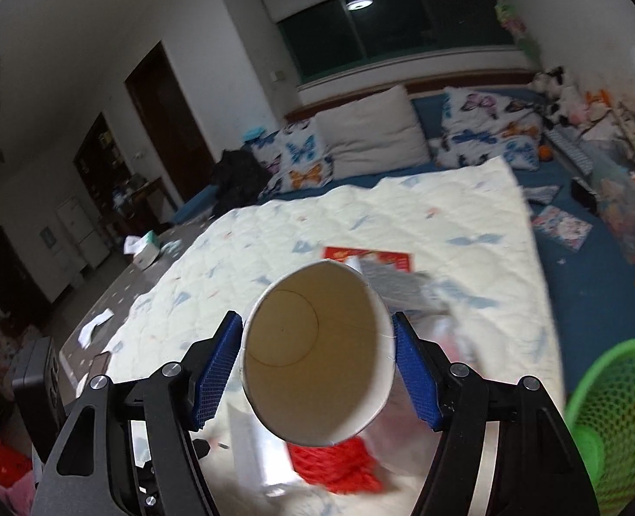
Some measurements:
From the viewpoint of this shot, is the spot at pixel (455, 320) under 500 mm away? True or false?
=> true
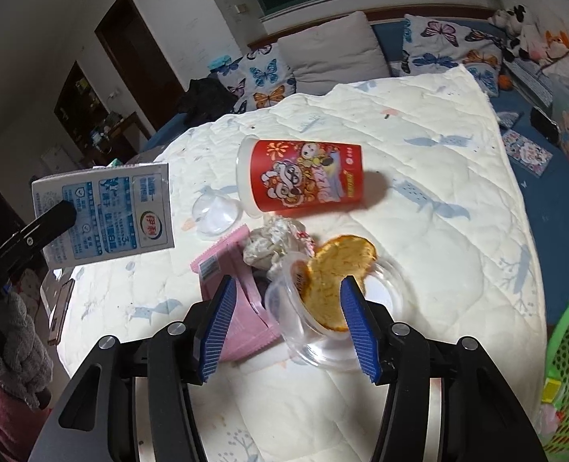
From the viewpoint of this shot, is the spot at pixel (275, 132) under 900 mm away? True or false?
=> true
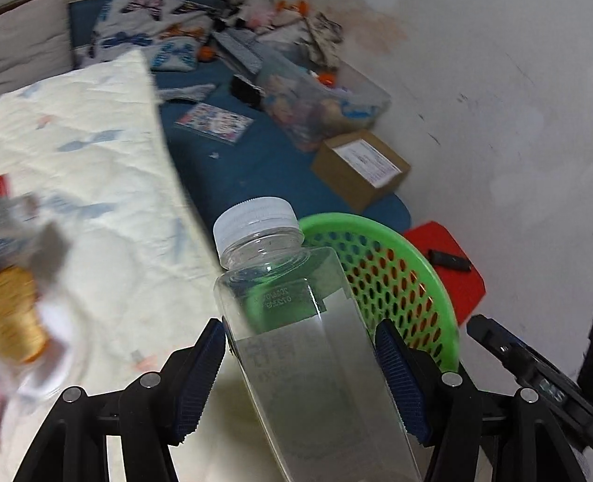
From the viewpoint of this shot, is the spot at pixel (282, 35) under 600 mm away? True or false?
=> false
